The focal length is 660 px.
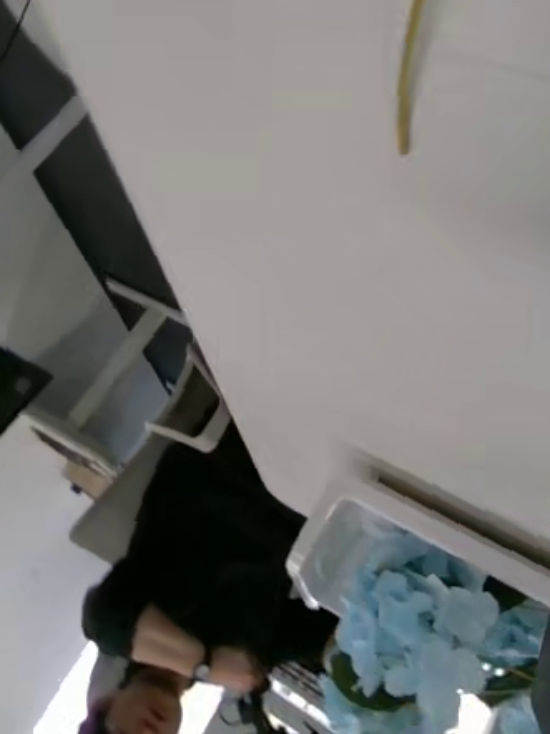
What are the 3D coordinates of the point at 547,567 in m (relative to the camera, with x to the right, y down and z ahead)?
(0.250, 0.183, 0.630)

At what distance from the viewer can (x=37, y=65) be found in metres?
1.69

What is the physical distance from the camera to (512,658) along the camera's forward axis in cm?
66.7

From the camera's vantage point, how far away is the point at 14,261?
2400mm

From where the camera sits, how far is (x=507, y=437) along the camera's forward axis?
0.44 metres

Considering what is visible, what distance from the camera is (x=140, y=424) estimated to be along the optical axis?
3694mm

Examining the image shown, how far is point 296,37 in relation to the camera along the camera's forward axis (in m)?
0.23

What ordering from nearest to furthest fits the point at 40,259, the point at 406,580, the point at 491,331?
the point at 491,331 < the point at 406,580 < the point at 40,259

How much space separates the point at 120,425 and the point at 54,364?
0.77 meters

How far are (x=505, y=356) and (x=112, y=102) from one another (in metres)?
0.25

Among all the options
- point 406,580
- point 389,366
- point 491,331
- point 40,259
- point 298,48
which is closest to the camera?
point 298,48

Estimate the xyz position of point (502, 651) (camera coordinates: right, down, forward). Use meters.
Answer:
(0.216, 0.271, 0.658)

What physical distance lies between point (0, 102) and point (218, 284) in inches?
73.28

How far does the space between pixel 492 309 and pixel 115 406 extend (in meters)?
3.22

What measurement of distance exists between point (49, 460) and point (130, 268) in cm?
107.0

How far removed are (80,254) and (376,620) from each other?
2.38 metres

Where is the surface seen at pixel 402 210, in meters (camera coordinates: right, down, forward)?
(0.057, -0.071, 0.292)

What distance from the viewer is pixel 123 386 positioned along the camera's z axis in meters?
3.39

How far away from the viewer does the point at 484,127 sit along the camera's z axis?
0.23 metres

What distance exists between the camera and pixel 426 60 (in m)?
0.22

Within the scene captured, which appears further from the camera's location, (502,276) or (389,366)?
(389,366)

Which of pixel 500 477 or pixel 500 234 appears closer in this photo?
pixel 500 234

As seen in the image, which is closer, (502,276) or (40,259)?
(502,276)
